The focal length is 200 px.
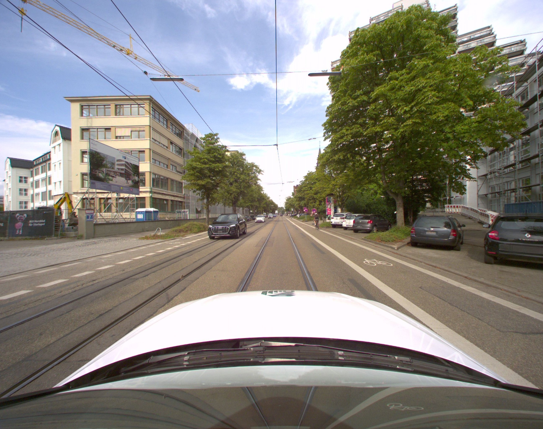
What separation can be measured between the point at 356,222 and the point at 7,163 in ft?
357

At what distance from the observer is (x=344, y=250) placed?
332 inches

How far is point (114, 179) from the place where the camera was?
16399 mm

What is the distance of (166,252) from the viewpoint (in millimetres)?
8721

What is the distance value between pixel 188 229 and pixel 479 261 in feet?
63.2

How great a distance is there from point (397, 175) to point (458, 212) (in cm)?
1702

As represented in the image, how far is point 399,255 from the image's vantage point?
768 cm

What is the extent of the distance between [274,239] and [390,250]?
609 cm

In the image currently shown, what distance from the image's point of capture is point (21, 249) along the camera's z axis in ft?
32.1

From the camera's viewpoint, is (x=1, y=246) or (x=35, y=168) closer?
(x=1, y=246)

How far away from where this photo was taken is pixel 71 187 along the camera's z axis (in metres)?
42.3

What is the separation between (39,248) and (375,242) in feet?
54.4

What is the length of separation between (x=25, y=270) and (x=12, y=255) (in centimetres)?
379

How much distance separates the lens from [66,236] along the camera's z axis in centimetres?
1424

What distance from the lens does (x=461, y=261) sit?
6.44 metres

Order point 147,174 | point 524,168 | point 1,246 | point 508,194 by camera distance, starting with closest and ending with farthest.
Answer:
point 1,246
point 524,168
point 508,194
point 147,174

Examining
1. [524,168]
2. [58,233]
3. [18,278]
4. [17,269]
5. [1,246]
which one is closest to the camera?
[18,278]

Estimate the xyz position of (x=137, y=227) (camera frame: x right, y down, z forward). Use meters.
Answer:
(-12.26, 1.26, 18.03)

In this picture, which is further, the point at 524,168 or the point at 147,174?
the point at 147,174

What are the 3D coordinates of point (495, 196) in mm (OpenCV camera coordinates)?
(23323, -1714, 21490)

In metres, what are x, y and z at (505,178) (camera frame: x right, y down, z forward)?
(21.43, -3.17, 18.95)

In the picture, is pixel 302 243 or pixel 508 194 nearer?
pixel 302 243

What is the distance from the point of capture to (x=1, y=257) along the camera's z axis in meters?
7.99
